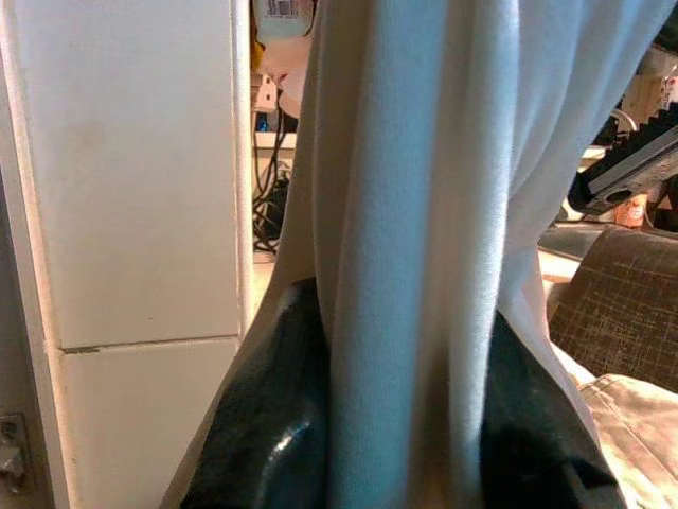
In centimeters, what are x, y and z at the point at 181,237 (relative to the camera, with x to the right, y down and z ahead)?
(-11.6, -1.4, 30.7)

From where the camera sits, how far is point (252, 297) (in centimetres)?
34.2

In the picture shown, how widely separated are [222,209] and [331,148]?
26.1 cm

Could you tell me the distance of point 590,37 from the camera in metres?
0.08

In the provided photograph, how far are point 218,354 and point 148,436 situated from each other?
3.40 inches

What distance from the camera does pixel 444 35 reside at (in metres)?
0.06

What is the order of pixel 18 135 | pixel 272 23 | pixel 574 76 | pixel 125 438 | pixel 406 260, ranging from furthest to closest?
pixel 272 23 > pixel 125 438 > pixel 18 135 > pixel 574 76 > pixel 406 260

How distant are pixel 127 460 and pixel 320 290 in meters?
0.35

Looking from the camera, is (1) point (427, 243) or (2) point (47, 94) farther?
(2) point (47, 94)

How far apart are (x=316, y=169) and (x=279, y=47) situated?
389 millimetres

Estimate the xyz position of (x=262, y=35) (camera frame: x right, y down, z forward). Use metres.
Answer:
(-0.074, -0.202, 0.390)

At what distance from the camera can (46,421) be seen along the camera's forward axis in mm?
300

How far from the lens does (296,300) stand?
0.07 meters

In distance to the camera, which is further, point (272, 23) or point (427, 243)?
point (272, 23)

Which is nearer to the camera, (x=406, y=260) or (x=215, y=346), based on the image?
(x=406, y=260)

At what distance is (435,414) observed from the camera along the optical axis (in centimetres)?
6.0

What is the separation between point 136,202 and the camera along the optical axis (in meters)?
0.29

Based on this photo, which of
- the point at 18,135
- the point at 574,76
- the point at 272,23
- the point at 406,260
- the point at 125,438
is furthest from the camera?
the point at 272,23

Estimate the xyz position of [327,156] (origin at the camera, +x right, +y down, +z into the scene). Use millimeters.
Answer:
(-2, -16, 67)

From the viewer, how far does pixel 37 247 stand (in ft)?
0.90

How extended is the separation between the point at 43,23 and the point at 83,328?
19.6cm

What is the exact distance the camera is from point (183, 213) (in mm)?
305

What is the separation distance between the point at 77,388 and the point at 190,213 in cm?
15.2
